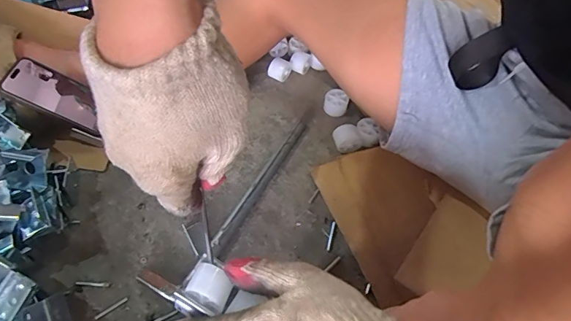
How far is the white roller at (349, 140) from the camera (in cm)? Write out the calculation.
Edges: (342, 124), (352, 152)
Physical span ~ 4.0 cm
Apparent span = sqrt((352 - 342)**2 + (152 - 124)**2) = 30 px
Focal length ~ 410 px
Distance = focal length * physical span / apparent span = 410 * 4.0 / 30 = 54.7 cm
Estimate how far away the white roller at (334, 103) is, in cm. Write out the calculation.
Edges: (336, 88), (336, 117)
Physical span ~ 4.4 cm
Apparent span = 117 - 88 = 29 px
Distance = focal length * physical span / apparent span = 410 * 4.4 / 29 = 62.2 cm
